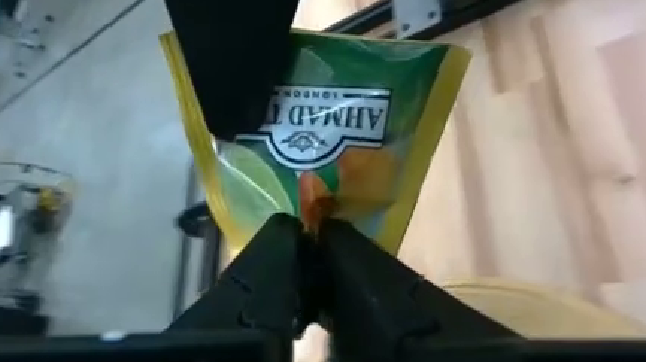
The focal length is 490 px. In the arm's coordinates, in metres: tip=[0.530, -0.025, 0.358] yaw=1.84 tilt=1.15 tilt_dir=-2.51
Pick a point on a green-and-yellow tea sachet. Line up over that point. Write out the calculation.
Green-and-yellow tea sachet: at (363, 118)
Spot straight below the gripper: (314, 237)
Offset right in the picture ≈ 0.025 m
Offset up in the picture ≈ 0.008 m
Picture right, in the arm's axes = (cos(yaw), sin(yaw)) = (cos(1.84), sin(1.84)) = (-0.266, 0.964)
Picture up, in the arm's axes = (-sin(yaw), cos(yaw)) = (-0.964, -0.266)
Move = offset right · picture right + offset up · picture up = 0.025 · (-0.266, 0.964) + 0.008 · (-0.964, -0.266) = (-0.014, 0.022) m
Target = tip + move = (0.530, -0.025) + (-0.014, 0.022) = (0.516, -0.003) m
Distance to move = √((-0.014)² + 0.022²) = 0.026 m
Lined up to begin with (within 0.02 m)? 0.026 ≥ 0.02, so no
